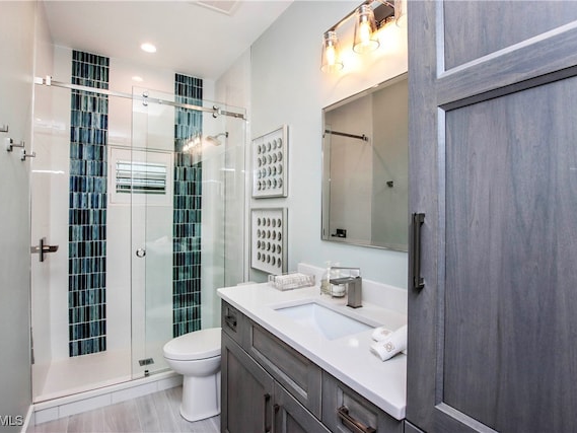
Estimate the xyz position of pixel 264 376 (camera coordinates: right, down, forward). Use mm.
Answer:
(-95, 616, 1195)

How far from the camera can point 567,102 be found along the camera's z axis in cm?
47

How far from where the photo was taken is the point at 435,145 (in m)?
0.63

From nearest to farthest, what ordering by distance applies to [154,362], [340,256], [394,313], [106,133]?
1. [394,313]
2. [340,256]
3. [154,362]
4. [106,133]

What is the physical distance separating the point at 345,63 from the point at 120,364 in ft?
8.90

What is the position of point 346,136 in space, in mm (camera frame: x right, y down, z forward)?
(297, -415, 1622)

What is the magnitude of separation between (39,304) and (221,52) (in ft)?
8.08

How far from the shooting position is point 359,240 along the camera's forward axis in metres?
1.54

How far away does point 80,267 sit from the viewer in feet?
8.59

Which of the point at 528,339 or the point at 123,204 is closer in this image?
the point at 528,339

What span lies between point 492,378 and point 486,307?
12cm

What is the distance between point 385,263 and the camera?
1.42 meters

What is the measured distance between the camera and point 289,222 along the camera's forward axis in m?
2.04

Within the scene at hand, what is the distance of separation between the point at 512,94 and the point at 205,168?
2.35 metres

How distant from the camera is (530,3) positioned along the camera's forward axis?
51 centimetres

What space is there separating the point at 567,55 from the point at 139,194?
2.83 m

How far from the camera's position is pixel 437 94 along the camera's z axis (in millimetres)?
629

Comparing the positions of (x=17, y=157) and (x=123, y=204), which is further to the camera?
(x=123, y=204)

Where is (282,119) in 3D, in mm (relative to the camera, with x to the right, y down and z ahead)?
(-44, -668, 2134)

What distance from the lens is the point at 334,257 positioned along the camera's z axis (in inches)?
66.9

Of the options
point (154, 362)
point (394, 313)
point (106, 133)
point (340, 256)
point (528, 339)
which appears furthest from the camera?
point (106, 133)

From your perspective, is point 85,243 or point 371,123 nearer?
point 371,123

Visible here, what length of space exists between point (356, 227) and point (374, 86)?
0.67m
